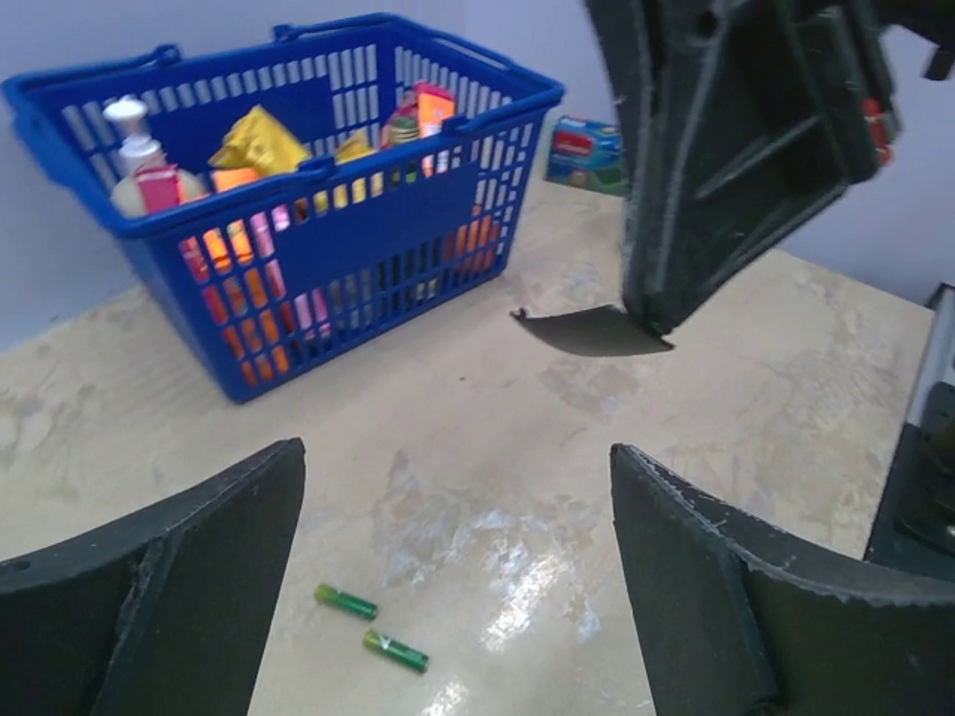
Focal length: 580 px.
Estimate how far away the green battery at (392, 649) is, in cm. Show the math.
Physical span ~ 4.5 cm
Edges: (364, 636), (428, 666)
Span in pixels = sqrt((428 - 364)**2 + (666 - 636)**2) = 71 px
Depth = focal length * physical span / span in pixels = 580 * 4.5 / 71 = 36.8 cm
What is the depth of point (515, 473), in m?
0.475
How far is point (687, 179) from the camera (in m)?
0.161
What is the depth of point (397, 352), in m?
0.565
